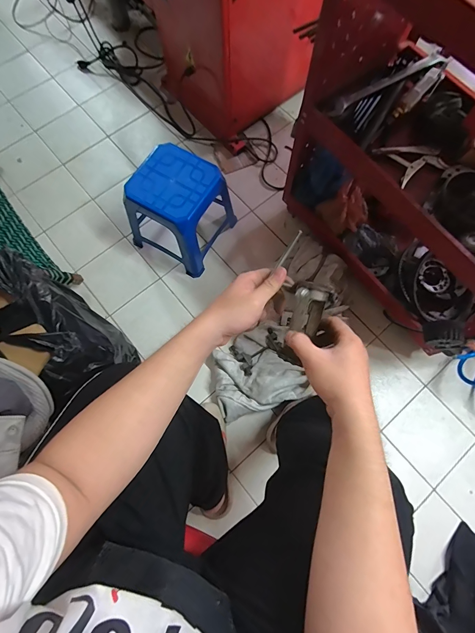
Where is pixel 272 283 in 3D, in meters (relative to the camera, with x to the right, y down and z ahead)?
(0.046, -0.044, 0.432)

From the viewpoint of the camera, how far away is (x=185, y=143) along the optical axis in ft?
4.167

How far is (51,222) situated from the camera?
1.138 meters

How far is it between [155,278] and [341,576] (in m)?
0.927

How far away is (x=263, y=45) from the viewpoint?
3.792 ft

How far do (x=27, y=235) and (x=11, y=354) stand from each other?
45.8 centimetres

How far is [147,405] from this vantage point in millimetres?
387

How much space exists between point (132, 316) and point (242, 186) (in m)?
0.618

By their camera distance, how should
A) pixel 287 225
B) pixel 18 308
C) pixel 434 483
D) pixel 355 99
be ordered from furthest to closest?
pixel 287 225
pixel 434 483
pixel 355 99
pixel 18 308

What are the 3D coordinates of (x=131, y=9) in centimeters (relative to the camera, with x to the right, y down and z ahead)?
(-48.0, -139.0, 145.3)

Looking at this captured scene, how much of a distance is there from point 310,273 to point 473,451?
2.309 ft

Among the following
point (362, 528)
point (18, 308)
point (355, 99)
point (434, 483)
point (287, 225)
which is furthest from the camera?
point (287, 225)

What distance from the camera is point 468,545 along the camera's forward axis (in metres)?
0.861

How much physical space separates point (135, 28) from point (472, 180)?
1.626 metres

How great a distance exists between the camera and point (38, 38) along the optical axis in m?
1.482

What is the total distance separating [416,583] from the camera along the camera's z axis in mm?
852

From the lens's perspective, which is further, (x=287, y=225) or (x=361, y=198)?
(x=287, y=225)

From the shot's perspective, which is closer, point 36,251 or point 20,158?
point 36,251

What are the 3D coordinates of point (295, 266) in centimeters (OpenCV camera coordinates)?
(18.4, -15.7, 101.5)

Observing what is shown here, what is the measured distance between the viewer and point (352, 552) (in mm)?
309

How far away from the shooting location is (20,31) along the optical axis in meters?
1.496

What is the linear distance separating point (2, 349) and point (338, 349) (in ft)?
2.377

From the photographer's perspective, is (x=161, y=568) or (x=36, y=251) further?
(x=36, y=251)
